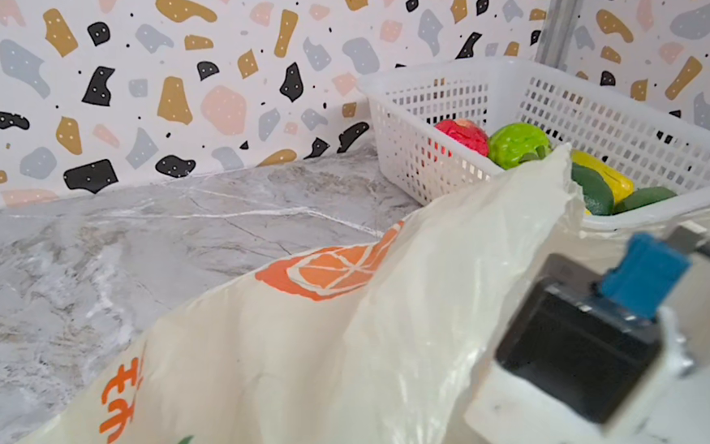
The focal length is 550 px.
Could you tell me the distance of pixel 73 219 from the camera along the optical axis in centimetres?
55.4

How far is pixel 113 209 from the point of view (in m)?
0.577

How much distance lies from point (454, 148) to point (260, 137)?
0.296 metres

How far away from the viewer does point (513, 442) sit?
129 mm

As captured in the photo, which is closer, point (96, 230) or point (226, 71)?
point (96, 230)

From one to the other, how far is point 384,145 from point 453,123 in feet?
0.270

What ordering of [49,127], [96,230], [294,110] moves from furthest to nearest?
[294,110] → [49,127] → [96,230]

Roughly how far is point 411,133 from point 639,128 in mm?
254

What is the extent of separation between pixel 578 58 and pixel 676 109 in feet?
0.537

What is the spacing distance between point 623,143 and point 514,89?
16.6cm

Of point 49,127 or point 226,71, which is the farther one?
point 226,71

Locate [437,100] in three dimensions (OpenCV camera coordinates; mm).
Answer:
(99, -136, 721)

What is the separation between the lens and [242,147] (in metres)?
0.712

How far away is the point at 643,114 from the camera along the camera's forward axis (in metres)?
0.633

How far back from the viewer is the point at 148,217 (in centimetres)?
56.8

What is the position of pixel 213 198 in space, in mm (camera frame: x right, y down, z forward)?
(-164, -22, 614)

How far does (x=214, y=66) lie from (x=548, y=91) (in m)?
0.410

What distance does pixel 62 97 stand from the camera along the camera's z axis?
0.582 metres

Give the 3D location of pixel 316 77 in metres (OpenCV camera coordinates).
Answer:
(-0.054, -0.167, 0.725)

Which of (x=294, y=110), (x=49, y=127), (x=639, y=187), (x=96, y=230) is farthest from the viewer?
(x=294, y=110)

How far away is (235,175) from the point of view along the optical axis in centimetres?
66.3

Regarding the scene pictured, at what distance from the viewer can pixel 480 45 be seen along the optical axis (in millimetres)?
831

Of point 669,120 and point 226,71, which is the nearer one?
point 669,120
